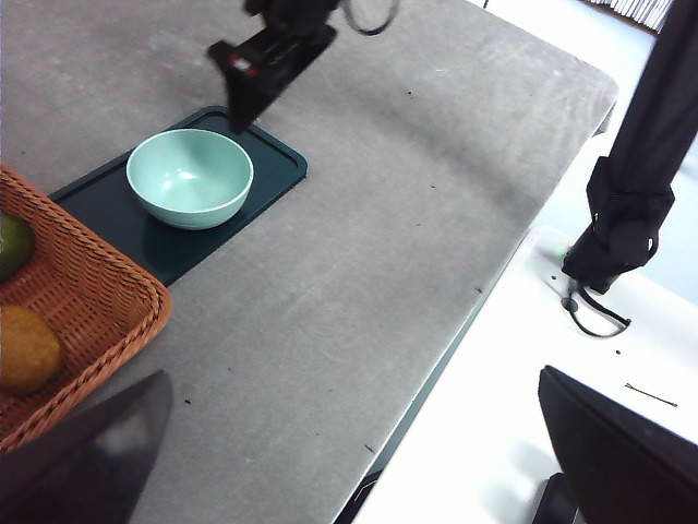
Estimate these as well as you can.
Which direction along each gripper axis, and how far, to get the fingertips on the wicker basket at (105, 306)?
Left: 22.5 cm, down: 12.0 cm, forward: 29.6 cm.
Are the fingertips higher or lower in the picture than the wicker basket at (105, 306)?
Lower.
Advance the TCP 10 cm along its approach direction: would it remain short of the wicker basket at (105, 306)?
Yes.
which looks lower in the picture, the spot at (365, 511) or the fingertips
The spot at (365, 511).
